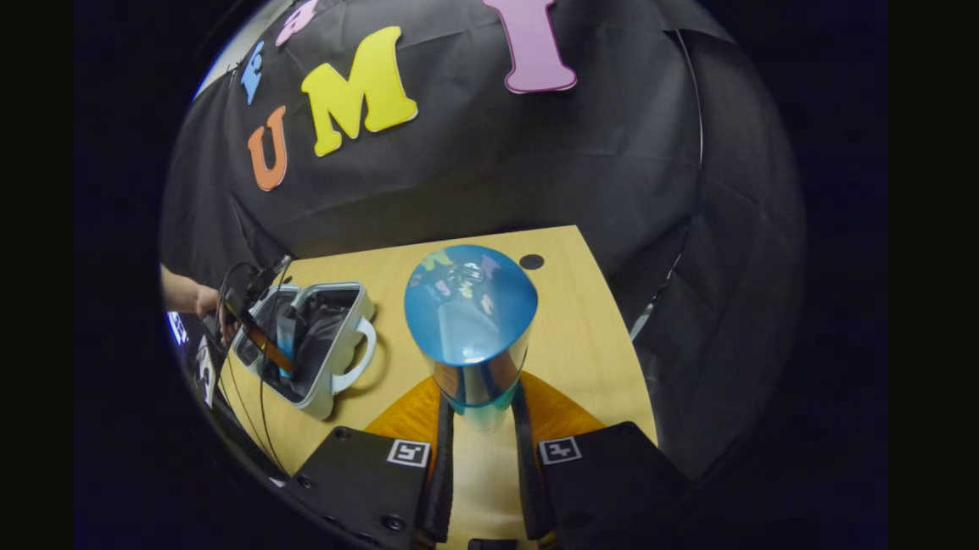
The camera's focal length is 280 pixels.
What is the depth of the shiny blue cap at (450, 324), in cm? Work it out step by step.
Real size ≈ 3.4 cm
Edge pixels: (405, 313), (526, 343)
Size in the image = sqrt((526 - 405)^2 + (343 - 313)^2) = 125 px
Depth = focal length * real size / size in the image = 280 * 3.4 / 125 = 7.6 cm
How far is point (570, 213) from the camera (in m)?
0.744
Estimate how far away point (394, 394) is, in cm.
41.3
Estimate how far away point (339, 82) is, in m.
0.518
